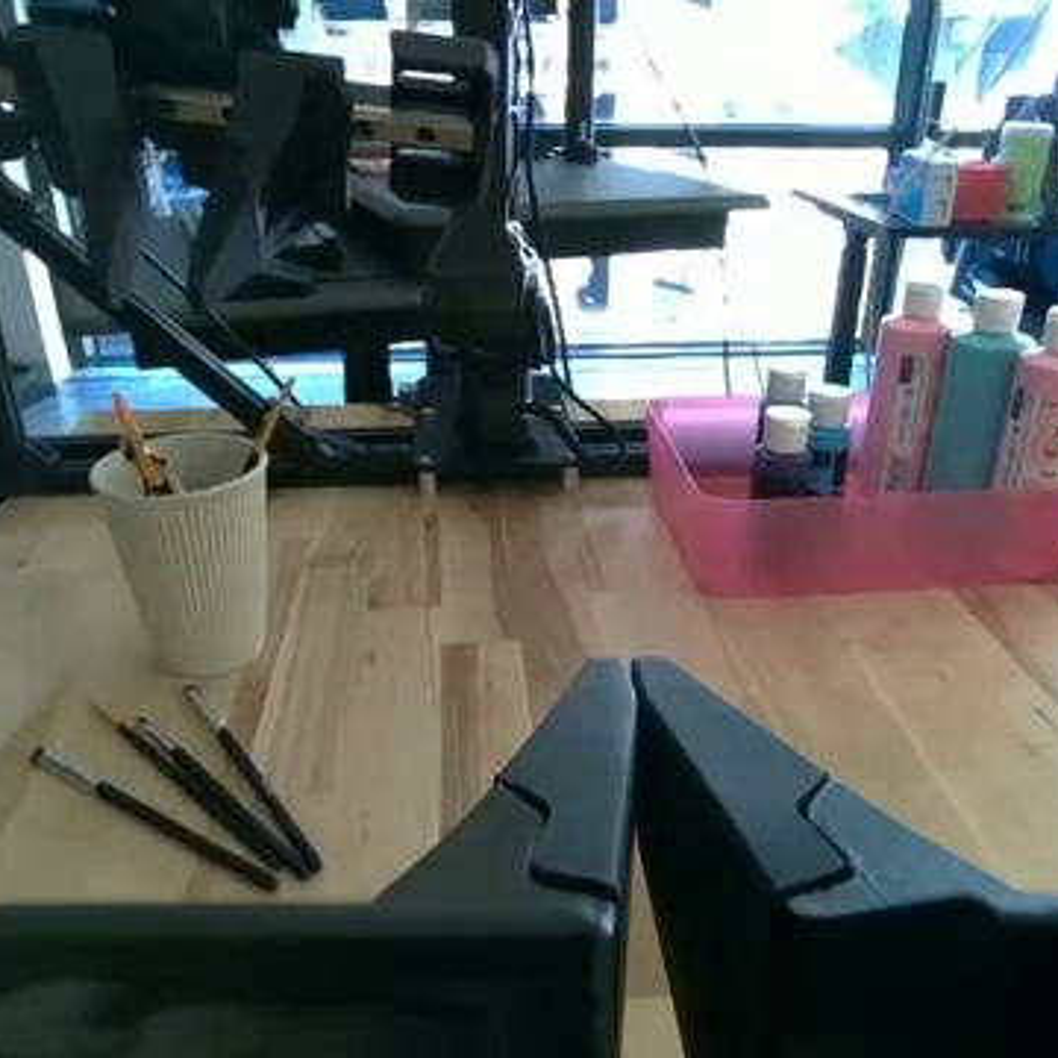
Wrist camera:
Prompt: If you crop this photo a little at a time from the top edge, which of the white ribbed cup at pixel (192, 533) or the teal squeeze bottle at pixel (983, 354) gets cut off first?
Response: The teal squeeze bottle

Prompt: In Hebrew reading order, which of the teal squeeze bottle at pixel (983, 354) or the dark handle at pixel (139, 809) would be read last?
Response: The dark handle

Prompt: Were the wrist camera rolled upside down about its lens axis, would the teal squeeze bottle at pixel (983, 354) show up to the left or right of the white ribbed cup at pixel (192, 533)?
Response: Left

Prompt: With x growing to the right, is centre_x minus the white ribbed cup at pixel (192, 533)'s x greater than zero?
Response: Yes

